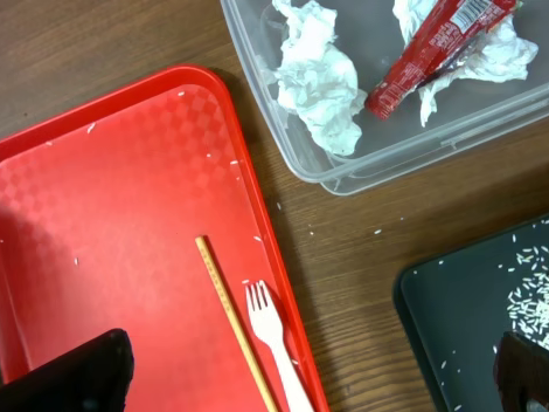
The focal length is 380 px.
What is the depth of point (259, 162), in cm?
34.7
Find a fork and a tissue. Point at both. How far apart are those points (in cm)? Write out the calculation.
Fork: pixel (263, 311), depth ≈ 33.2 cm
Tissue: pixel (320, 95), depth ≈ 29.5 cm
Offset in the image plane ≈ 18.5 cm
Depth offset = 33.2 - 29.5 = 3.7 cm
Straight-line distance = sqrt(offset in the image plane^2 + depth offset^2) = sqrt(18.5^2 + 3.7^2) = 18.9 cm
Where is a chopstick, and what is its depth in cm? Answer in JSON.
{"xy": [201, 241], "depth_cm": 34.8}
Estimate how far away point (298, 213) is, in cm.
33.9
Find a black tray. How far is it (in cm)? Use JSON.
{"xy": [450, 293], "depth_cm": 31.5}
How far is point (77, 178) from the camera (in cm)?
37.3
